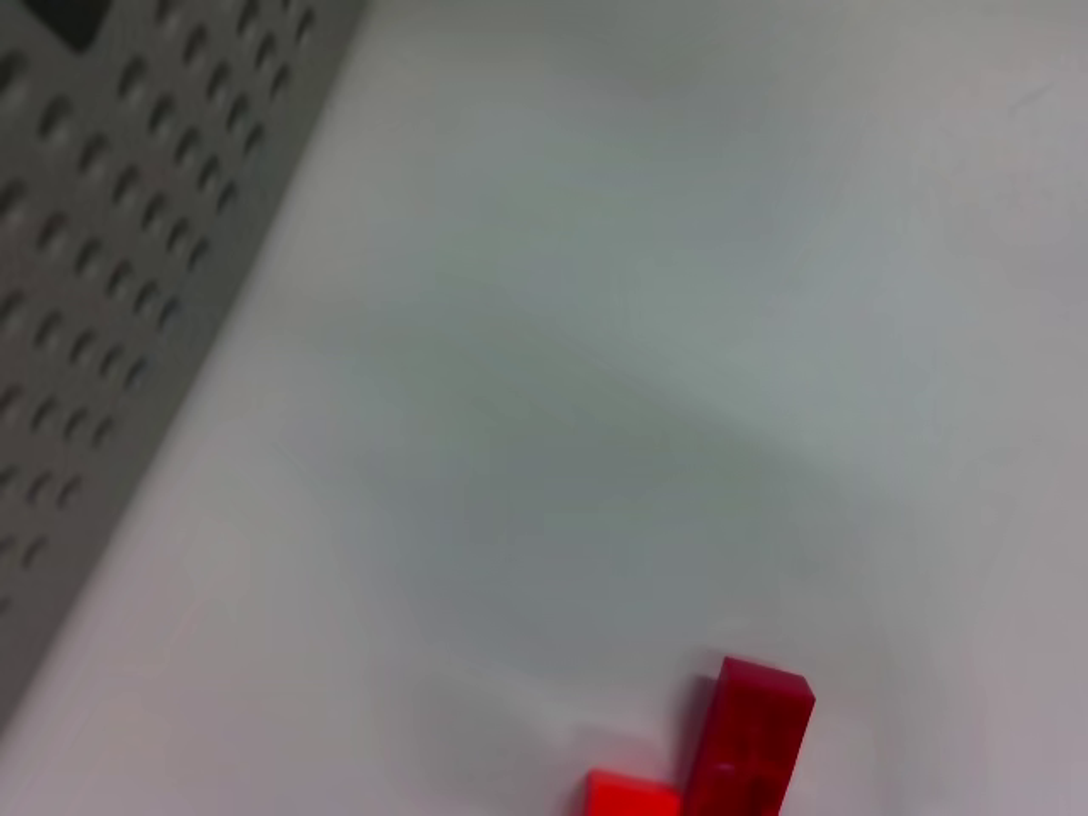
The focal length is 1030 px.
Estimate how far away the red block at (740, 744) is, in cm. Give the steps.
True span ~ 1.7 cm
Opposite edges: (702, 733), (794, 761)
Span in pixels = sqrt((794 - 702)**2 + (761 - 733)**2) = 96 px
Distance = focal length * true span / span in pixels = 1030 * 1.7 / 96 = 18.2 cm
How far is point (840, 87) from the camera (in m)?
0.21
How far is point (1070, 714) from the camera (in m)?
0.20
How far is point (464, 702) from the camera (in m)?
0.19
